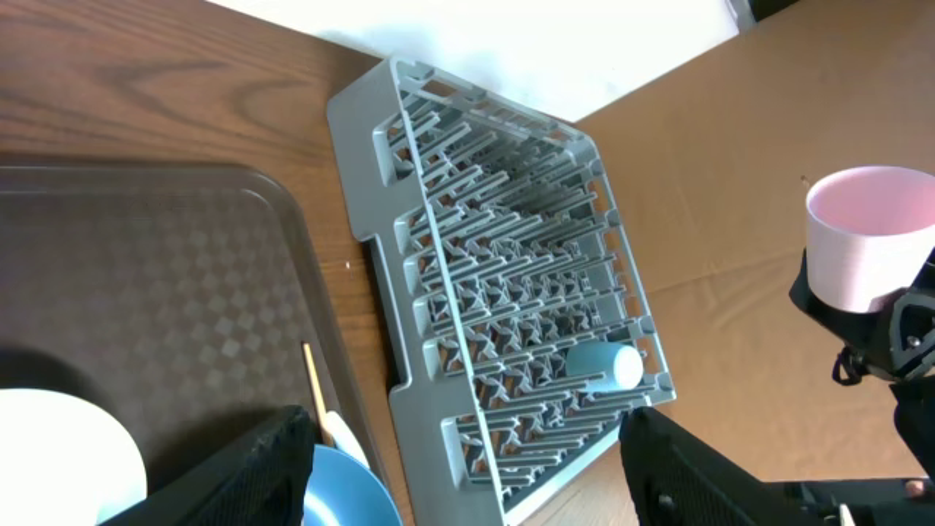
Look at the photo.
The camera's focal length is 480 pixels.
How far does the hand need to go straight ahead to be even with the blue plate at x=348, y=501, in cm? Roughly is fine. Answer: 18 centimetres
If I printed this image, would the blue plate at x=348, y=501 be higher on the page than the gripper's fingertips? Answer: no
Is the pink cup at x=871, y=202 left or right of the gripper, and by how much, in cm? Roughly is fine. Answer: 26 centimetres right
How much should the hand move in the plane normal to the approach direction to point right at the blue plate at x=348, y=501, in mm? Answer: 94 millimetres left; 254 millimetres down
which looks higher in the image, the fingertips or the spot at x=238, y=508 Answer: the fingertips
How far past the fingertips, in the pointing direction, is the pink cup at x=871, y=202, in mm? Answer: 217 millimetres
